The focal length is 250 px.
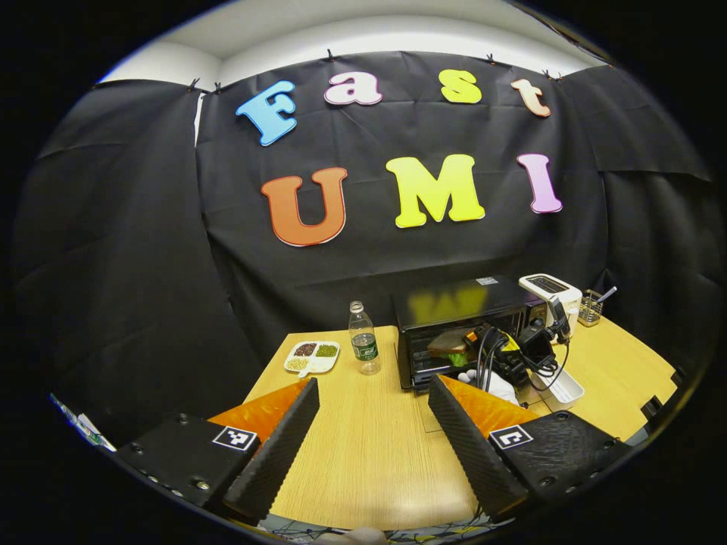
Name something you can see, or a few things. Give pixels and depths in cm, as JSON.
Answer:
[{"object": "wooden table", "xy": [364, 453], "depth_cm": 31.2}, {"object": "dish", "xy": [312, 358], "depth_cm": 60.9}, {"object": "toaster", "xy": [550, 288], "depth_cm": 51.7}, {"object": "bottle", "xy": [364, 350], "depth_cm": 52.6}]

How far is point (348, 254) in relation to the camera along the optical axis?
0.805 metres

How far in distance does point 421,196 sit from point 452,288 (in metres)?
0.400

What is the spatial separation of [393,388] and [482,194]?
2.519 ft

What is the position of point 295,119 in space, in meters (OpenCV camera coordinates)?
(-0.253, -0.623, 0.681)

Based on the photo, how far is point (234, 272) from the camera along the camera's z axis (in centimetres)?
80.4

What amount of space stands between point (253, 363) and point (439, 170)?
1090mm

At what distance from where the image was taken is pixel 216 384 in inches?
26.41

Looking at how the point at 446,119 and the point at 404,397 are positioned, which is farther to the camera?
the point at 446,119

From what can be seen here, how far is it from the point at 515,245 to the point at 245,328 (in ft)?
3.571

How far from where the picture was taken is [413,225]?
79.0 cm

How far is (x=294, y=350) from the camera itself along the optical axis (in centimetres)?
65.4

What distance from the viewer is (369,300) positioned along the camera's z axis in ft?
2.728

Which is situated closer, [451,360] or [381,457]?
[381,457]

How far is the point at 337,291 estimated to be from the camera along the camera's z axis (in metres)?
0.828

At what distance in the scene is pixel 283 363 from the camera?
0.616 m

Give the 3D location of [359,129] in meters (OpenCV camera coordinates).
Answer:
(-0.022, -0.564, 0.704)

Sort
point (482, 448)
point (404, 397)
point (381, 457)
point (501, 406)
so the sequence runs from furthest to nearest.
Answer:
point (404, 397) > point (381, 457) > point (501, 406) > point (482, 448)
